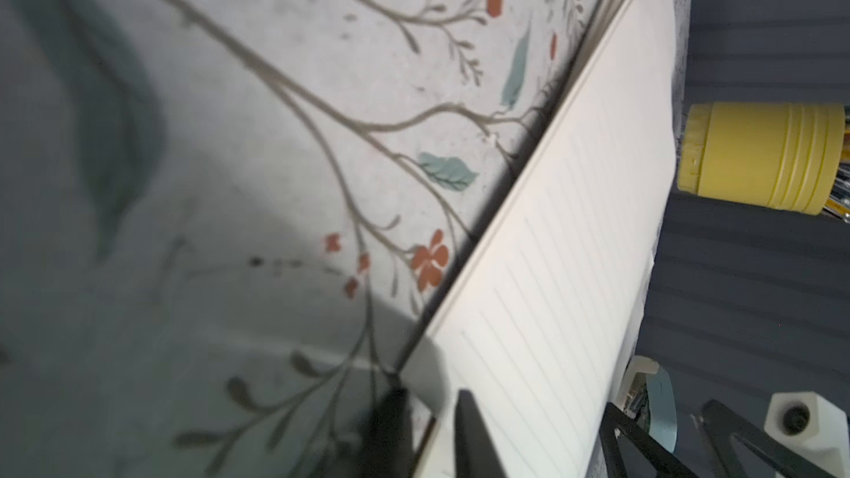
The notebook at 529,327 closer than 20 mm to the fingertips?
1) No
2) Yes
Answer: 1) No
